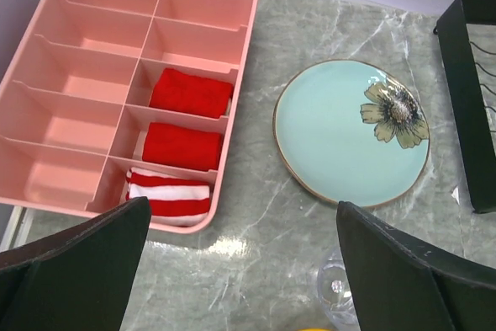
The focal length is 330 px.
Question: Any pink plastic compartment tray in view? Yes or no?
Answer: Yes

